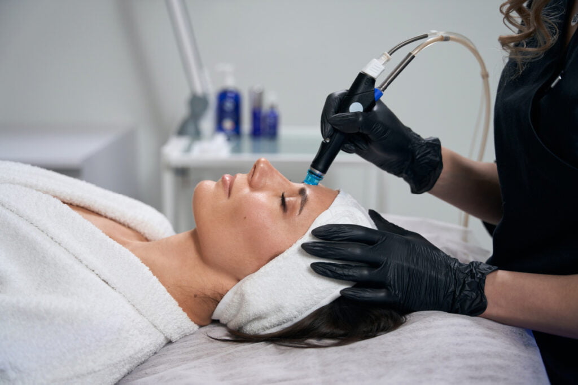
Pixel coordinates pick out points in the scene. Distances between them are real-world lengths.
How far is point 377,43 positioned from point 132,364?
193 centimetres

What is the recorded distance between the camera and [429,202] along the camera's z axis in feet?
8.50

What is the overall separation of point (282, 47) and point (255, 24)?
0.52ft

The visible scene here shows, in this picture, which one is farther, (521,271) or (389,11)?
(389,11)

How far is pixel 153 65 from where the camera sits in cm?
244

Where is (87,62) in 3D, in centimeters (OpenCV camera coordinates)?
(-94, -61, 243)

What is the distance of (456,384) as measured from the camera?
80 cm

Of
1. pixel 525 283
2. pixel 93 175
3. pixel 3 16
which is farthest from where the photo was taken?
pixel 3 16

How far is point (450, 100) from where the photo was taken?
250cm

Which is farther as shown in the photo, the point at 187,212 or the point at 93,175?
the point at 187,212

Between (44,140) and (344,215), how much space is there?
157cm

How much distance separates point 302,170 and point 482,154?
3.42ft

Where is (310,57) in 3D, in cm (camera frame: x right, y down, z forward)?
(10, -64, 245)

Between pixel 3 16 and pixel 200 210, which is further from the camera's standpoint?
pixel 3 16

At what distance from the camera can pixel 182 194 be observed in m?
2.50

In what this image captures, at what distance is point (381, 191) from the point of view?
2.06 metres

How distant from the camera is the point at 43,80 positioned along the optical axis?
8.05ft

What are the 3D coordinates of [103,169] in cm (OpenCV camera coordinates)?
(-69, -8, 194)

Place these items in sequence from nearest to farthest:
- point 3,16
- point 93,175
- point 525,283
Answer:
point 525,283
point 93,175
point 3,16

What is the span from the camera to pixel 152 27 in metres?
2.39

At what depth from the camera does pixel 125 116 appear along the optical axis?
2.51m

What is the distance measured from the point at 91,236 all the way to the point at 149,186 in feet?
5.25

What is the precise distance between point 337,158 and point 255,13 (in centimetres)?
89
